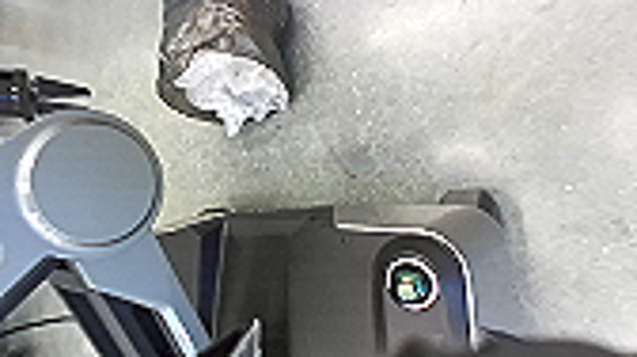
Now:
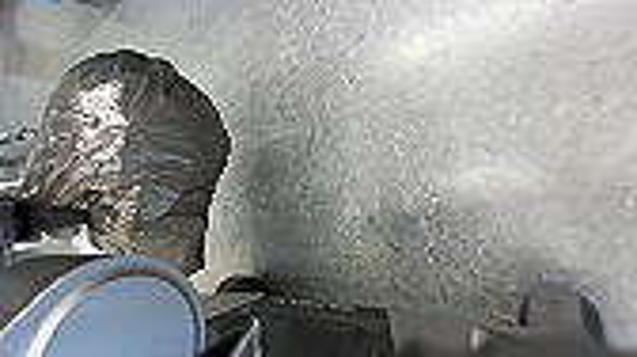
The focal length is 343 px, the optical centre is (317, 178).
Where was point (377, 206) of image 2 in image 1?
[336, 139]
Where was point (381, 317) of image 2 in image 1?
[328, 211]
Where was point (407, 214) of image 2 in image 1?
[360, 144]
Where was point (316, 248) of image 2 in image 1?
[285, 181]
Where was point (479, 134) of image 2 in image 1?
[419, 72]
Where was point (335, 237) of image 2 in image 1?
[302, 170]
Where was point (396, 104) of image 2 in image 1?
[353, 49]
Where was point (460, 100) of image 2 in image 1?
[405, 44]
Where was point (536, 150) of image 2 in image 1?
[461, 82]
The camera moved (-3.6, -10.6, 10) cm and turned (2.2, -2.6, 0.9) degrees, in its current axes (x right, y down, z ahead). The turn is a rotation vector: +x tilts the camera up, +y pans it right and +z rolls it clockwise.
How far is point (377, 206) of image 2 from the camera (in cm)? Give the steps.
In image 1: (336, 139)
Lens distortion: small
Without the rotation = (336, 139) rotated by (-2.2, 2.6, -0.9) degrees = (351, 152)
Disparity in y = 152 - 206 = -54 px
Pixels from centre = 152 - 178 = -26 px
Depth = (focal length × move down - pixels from centre × move ahead) / disparity = (343 × (-10.6) - (-26) × 10) / (-54) = (-3635.8 - (-260)) / (-54) = -3375.8 / (-54) = 62.5 cm
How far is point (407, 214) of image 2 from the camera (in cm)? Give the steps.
In image 1: (360, 144)
Lens distortion: small
Without the rotation = (360, 144) rotated by (-2.2, 2.6, -0.9) degrees = (375, 156)
Disparity in y = 156 - 214 = -58 px
Pixels from centre = 156 - 178 = -22 px
Depth = (focal length × move down - pixels from centre × move ahead) / disparity = (343 × (-10.6) - (-22) × 10) / (-58) = (-3635.8 - (-220)) / (-58) = -3415.8 / (-58) = 58.9 cm
